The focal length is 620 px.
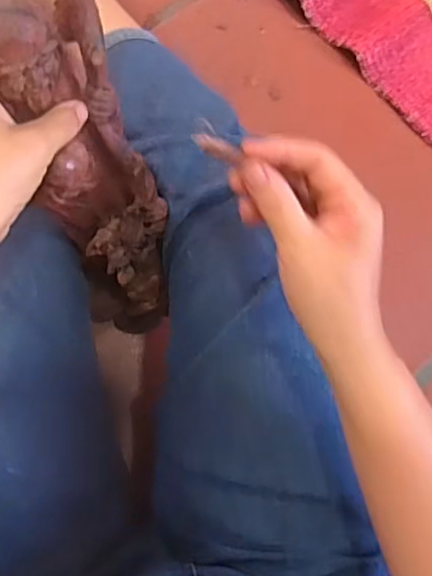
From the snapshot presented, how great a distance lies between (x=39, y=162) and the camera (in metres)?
0.333

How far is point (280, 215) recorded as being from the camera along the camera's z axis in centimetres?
35.7

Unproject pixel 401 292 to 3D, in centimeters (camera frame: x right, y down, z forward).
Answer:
(20.1, -0.2, 72.8)

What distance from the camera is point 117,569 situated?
1.513 ft

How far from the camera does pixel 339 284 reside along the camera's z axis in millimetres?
354

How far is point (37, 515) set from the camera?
0.443m

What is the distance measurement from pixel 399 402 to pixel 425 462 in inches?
1.25

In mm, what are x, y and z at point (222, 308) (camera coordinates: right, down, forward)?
(3, 11, 456)

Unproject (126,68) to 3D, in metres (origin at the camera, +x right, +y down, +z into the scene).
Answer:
(-0.080, -0.196, 0.524)

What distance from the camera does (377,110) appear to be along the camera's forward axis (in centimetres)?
73.6

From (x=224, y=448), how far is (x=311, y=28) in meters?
0.538

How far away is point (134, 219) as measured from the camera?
1.472 feet

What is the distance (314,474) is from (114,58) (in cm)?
36.6

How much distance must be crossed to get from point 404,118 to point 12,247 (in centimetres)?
50.5

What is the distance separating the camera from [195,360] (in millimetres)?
473

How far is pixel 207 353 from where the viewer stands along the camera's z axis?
0.465 metres

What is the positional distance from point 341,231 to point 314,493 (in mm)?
184
